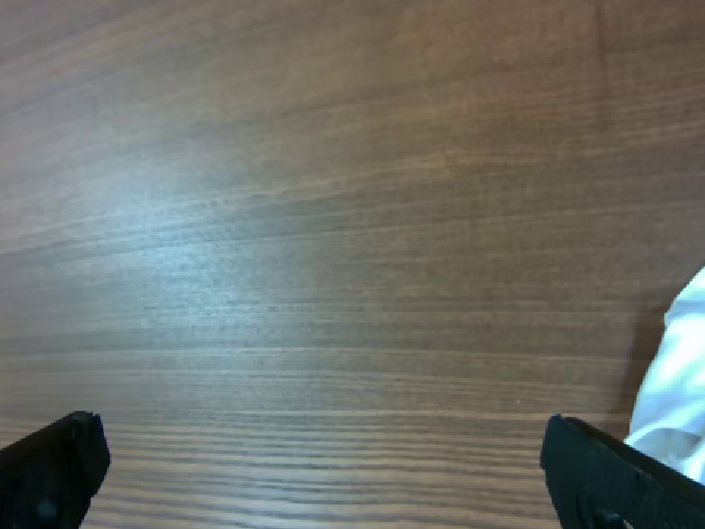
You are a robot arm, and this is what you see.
How far away does the point at column 241, row 215 sit from the point where this was shot?
=> 28.2 centimetres
What's the straight distance from the point at column 535, row 200 over to the point at column 260, row 109?
=> 16.4 centimetres
I'd like to know which is nearer the camera: the point at column 163, row 246 or the point at column 451, row 487.
=> The point at column 451, row 487
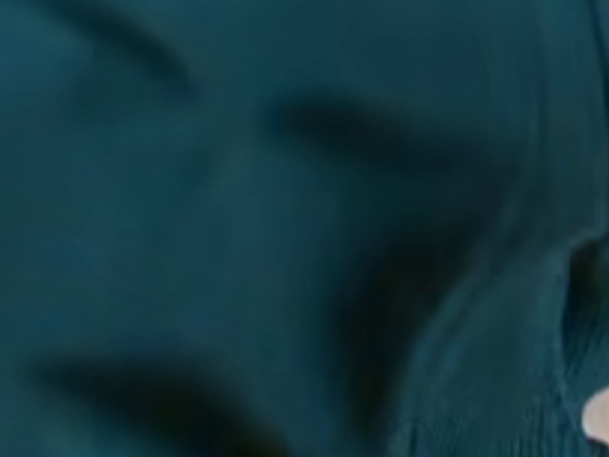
How far away does the point at column 246, row 82 sit from the point where this was shot?
=> 30.2 centimetres
What's the straight distance from the point at column 464, row 73 over to the point at column 604, row 255?
=> 7.0 centimetres
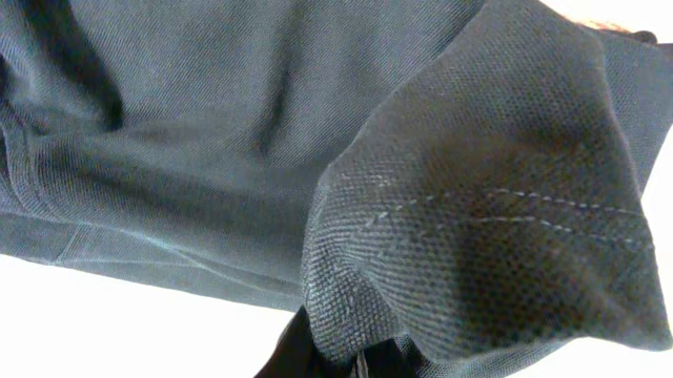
How far away does the point at column 646, row 158 sit from the point where this was shot?
=> 13.5 centimetres
What's the straight distance from the point at column 618, row 34 over to the point at column 362, row 99?
=> 9.3 centimetres
